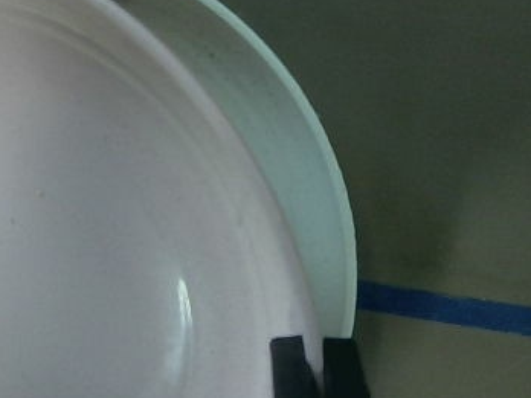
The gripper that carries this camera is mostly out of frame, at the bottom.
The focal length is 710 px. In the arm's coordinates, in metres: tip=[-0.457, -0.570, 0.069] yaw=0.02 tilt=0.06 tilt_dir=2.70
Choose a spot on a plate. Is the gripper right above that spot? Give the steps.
Plate: pixel (34, 275)
Going straight down, the gripper lands at: (309, 304)
Gap right in the picture ≈ -0.074 m
Gap up in the picture ≈ 0.016 m
Picture right, in the arm's axes = (cos(yaw), sin(yaw)) = (cos(0.02), sin(0.02)) = (1.000, 0.020)
Picture up, in the arm's axes = (-sin(yaw), cos(yaw)) = (-0.020, 1.000)
Move = gap right * picture right + gap up * picture up = -0.074 * (1.000, 0.020) + 0.016 * (-0.020, 1.000) = (-0.074, 0.015) m
New position = tip + move = (-0.457, -0.570) + (-0.074, 0.015) = (-0.531, -0.555) m
Distance to move = sqrt((-0.074)^2 + 0.015^2) = 0.076 m
Lined up (within 0.02 m)? 0.076 >= 0.02, so no
